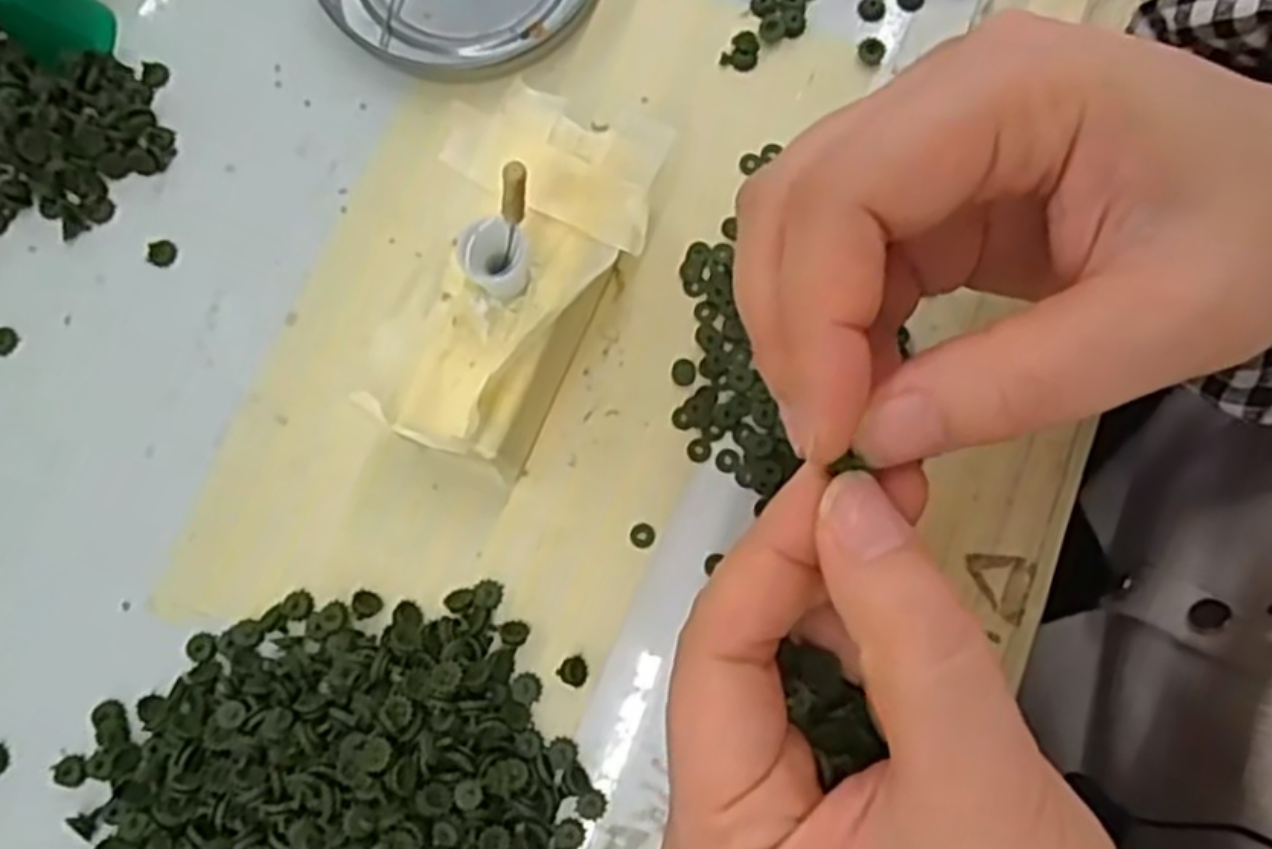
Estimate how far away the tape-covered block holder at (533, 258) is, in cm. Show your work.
Endpoints: (564, 100), (441, 453)
Actual size ≈ 8.8 cm
Size in pixels = √((564 − 441)² + (453 − 100)²) = 374 px
Focal length ≈ 980 px
Distance from the camera = focal length × actual size / size in pixels = 980 × 8.8 / 374 = 23.1 cm
